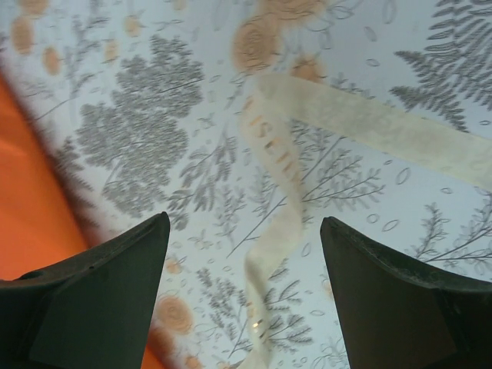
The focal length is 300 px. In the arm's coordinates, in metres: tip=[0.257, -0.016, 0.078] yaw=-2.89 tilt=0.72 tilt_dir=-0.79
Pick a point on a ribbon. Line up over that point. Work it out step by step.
Ribbon: at (292, 209)
Going straight down, the gripper lands at: (284, 188)
Gap right in the image: about 0.005 m
Gap up in the image: about -0.015 m
Image right, in the arm's axes = (cos(yaw), sin(yaw)) = (cos(-2.89), sin(-2.89)) = (-0.969, -0.249)
Image up, in the arm's axes = (-sin(yaw), cos(yaw)) = (0.249, -0.969)
Move = gap right * image right + gap up * image up = 0.005 * (-0.969, -0.249) + (-0.015) * (0.249, -0.969) = (-0.009, 0.013) m
Target = tip + move = (0.257, -0.016) + (-0.009, 0.013) = (0.248, -0.003) m
Length of the move = sqrt((-0.009)^2 + 0.013^2) = 0.016 m
Lined up to begin with (within 0.02 m)? 0.016 < 0.02, so yes
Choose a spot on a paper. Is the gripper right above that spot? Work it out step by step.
Paper: at (31, 207)
Going straight down, the gripper lands at: (284, 188)
Gap right in the image: about -0.217 m
Gap up in the image: about -0.033 m
Image right, in the arm's axes = (cos(yaw), sin(yaw)) = (cos(-2.89), sin(-2.89)) = (-0.969, -0.249)
Image up, in the arm's axes = (-sin(yaw), cos(yaw)) = (0.249, -0.969)
Move = gap right * image right + gap up * image up = -0.217 * (-0.969, -0.249) + (-0.033) * (0.249, -0.969) = (0.202, 0.086) m
Target = tip + move = (0.257, -0.016) + (0.202, 0.086) = (0.459, 0.070) m
Length of the move = sqrt(0.202^2 + 0.086^2) = 0.220 m
Lined up (within 0.02 m)? 0.220 >= 0.02, so no
